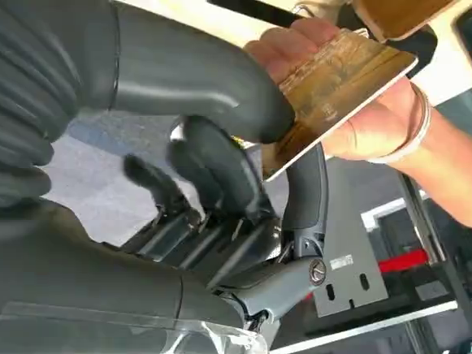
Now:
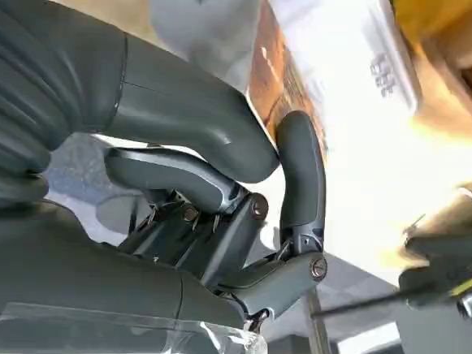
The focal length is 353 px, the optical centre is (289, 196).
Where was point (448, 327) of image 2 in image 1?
[338, 212]
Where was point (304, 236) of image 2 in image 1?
moved
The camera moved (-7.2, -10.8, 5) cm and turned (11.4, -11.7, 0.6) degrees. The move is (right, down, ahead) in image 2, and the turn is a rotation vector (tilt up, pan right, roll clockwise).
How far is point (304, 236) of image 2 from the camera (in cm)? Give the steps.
Match in image 1: it moved, so can't triangulate
Depth by eye ≈ 13.4 cm
